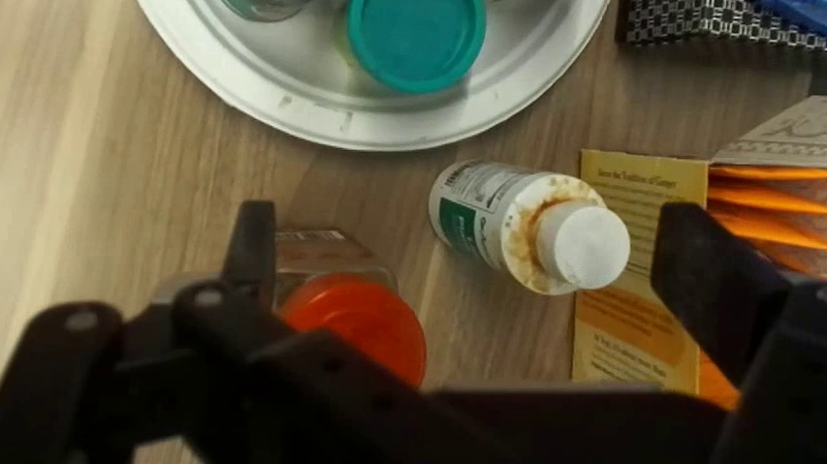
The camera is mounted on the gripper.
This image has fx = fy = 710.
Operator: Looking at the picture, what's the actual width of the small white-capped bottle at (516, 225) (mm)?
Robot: 37 mm
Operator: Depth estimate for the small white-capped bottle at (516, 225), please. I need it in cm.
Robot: 23.7 cm
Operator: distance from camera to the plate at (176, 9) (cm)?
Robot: 26.9 cm
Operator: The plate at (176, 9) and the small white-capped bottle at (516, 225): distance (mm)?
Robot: 146 mm
